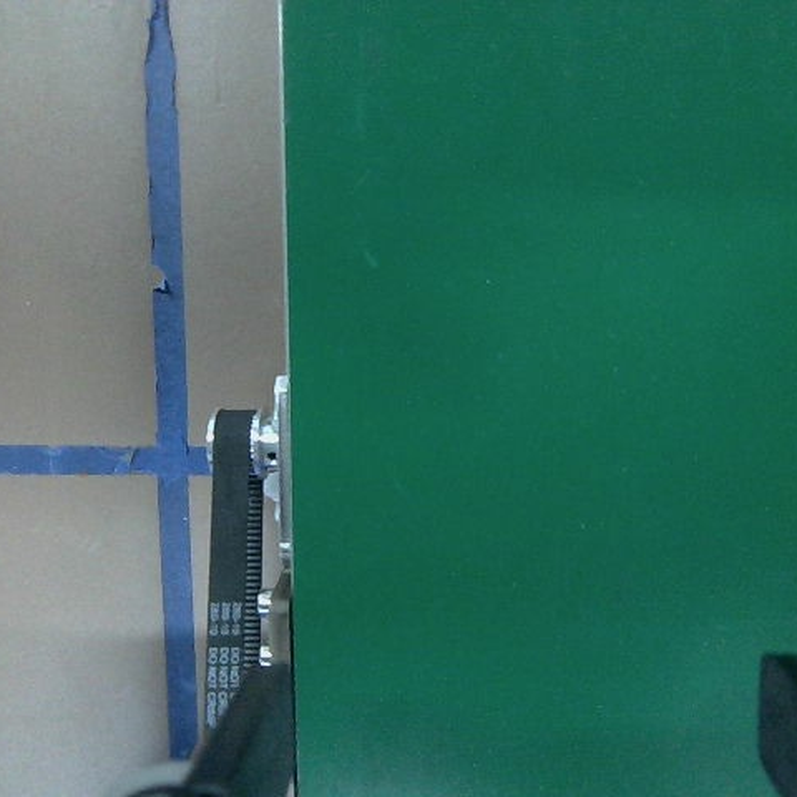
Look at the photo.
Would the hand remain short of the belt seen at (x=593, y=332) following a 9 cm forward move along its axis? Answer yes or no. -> No.
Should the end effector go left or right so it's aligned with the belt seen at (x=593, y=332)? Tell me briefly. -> Horizontally, the belt seen at (x=593, y=332) is offset from the gripper to the right.
